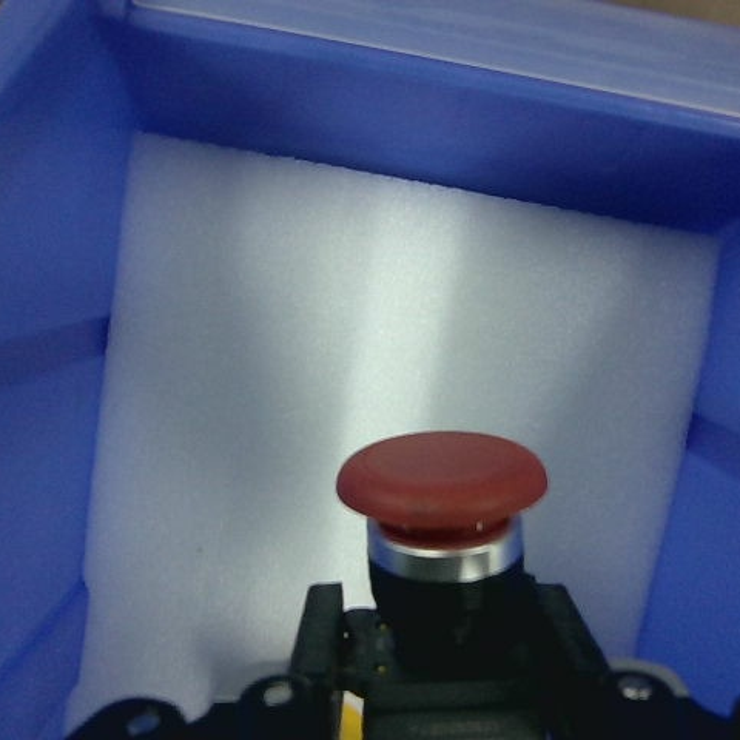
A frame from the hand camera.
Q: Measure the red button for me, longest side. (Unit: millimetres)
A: 40 mm
